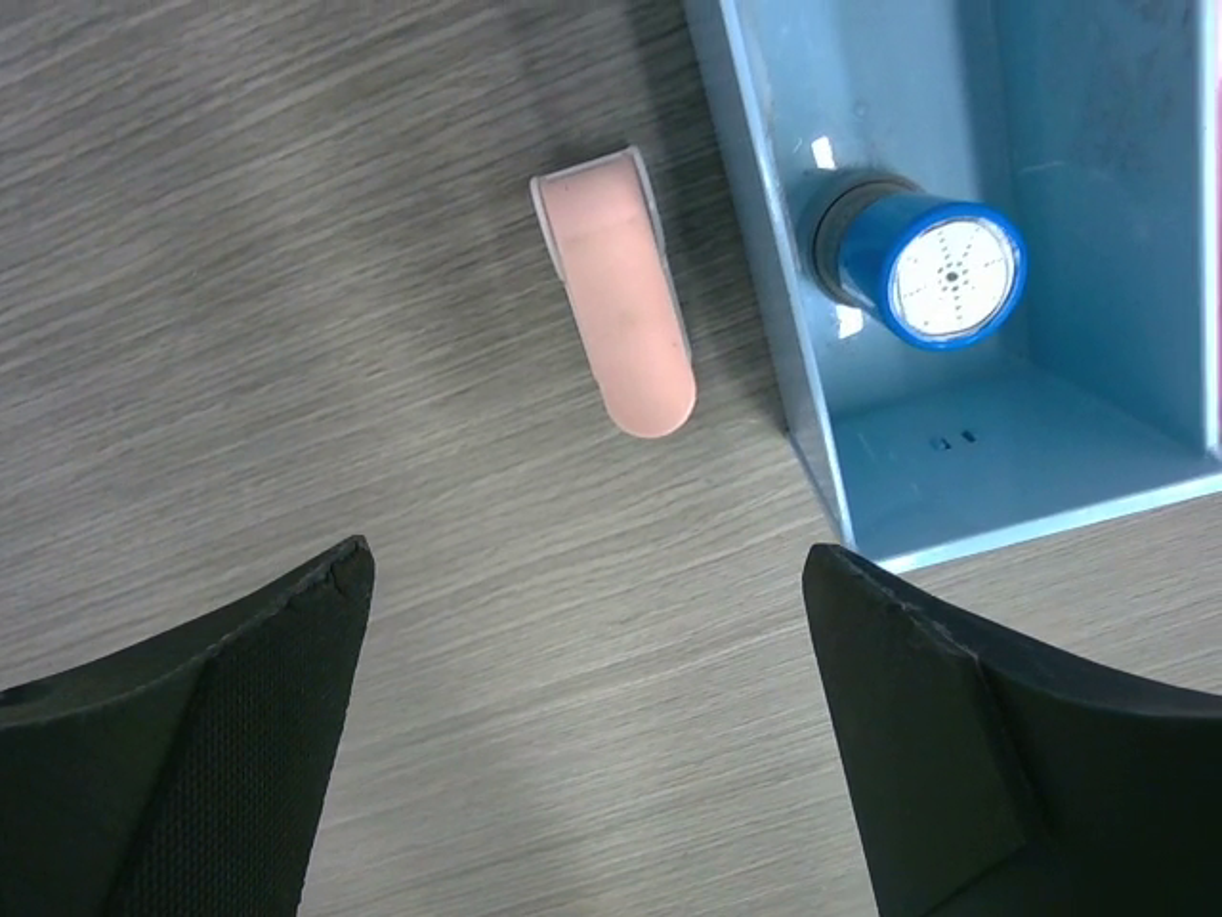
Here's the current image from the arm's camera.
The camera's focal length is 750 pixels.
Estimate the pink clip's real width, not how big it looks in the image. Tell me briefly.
Something like 2.3 cm.
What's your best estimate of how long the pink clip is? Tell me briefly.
Best guess, 6.4 cm.
